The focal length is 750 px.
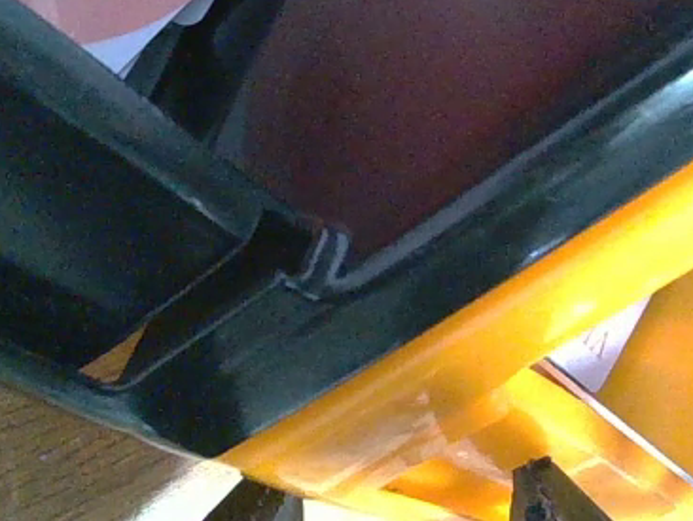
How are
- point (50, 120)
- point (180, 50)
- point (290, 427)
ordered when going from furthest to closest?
point (180, 50) → point (290, 427) → point (50, 120)

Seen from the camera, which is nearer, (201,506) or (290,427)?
(290,427)

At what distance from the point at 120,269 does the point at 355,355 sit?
1.9cm

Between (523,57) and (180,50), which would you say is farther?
(180,50)

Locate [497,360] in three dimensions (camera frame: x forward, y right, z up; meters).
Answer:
(0.064, 0.013, -0.009)

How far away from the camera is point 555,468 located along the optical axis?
87mm

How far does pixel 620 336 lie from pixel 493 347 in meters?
0.108

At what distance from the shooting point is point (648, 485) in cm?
10.5

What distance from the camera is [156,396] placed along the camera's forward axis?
0.064 m

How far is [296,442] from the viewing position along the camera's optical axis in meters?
0.070

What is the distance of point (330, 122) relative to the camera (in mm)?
68

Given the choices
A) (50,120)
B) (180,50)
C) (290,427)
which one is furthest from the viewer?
(180,50)

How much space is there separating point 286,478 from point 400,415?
15mm

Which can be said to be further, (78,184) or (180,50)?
(180,50)

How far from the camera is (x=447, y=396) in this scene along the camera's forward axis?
6.8 centimetres

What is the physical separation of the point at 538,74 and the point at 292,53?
31mm

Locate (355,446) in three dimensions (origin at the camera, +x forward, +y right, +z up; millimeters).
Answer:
(72, 1, -18)

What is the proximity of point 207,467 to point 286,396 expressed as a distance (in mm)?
48

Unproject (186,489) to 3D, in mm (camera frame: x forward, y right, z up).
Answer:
(105, -22, -32)

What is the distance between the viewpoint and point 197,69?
0.086 m

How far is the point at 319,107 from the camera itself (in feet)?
0.229

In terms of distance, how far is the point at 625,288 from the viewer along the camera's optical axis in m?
0.059
